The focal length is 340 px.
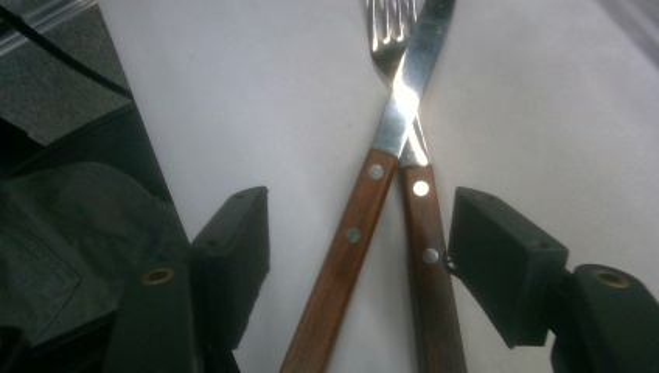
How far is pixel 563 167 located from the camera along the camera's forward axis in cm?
14.1

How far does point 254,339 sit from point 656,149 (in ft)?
0.605

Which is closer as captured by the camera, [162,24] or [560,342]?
[560,342]

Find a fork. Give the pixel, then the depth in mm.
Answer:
(389, 36), 162 mm

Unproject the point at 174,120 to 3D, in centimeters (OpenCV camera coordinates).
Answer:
(-7.6, -3.3, 16.7)

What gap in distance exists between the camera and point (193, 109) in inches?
6.58

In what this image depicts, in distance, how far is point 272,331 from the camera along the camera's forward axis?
14.1 cm

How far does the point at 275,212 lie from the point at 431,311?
7.6cm

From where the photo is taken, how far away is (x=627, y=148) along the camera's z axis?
140 mm

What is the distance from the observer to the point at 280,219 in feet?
0.495

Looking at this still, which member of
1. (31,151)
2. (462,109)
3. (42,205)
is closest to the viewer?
(462,109)

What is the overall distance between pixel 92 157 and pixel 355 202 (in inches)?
11.02

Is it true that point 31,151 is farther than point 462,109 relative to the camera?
Yes

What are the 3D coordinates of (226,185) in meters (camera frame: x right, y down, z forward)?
(-0.048, 0.000, 0.157)

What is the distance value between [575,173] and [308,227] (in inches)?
4.52

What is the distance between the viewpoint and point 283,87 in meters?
0.164

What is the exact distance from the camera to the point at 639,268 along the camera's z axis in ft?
0.426

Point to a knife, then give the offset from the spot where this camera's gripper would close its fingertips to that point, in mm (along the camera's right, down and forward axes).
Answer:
(366, 193), offset (6, -4, 24)

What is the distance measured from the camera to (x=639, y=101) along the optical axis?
0.143 metres
